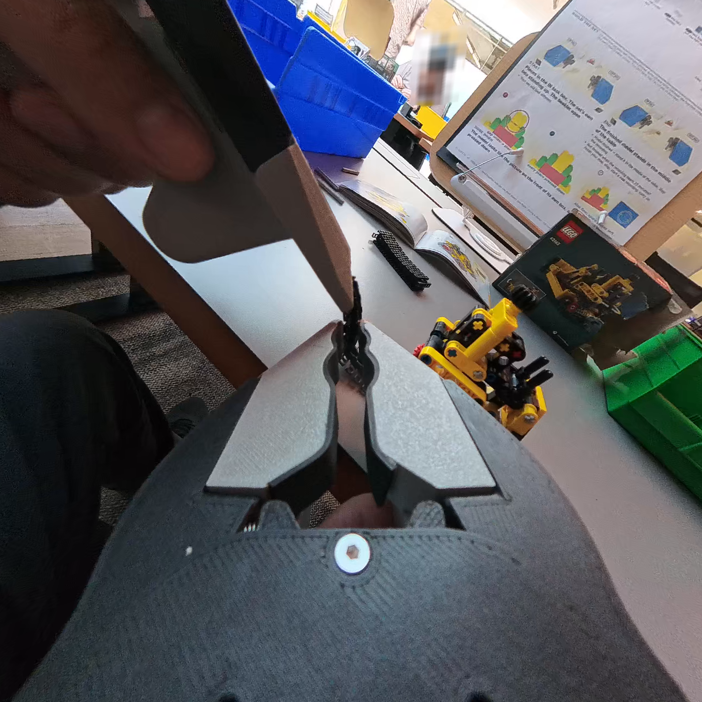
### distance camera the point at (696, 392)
47.8 centimetres

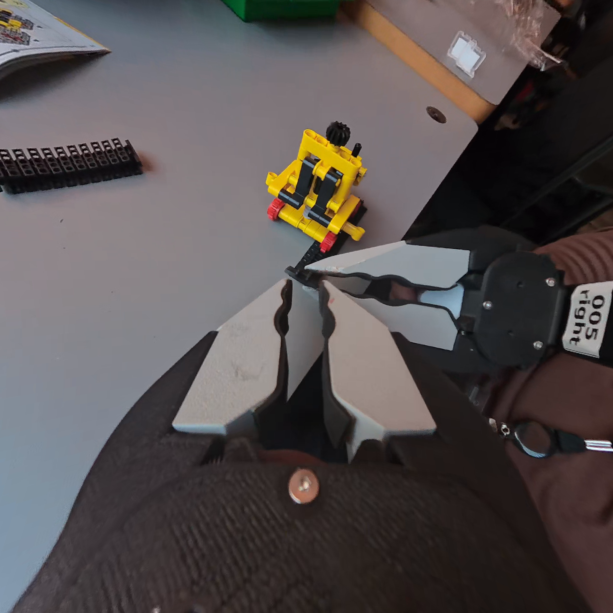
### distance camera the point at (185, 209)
18.4 centimetres

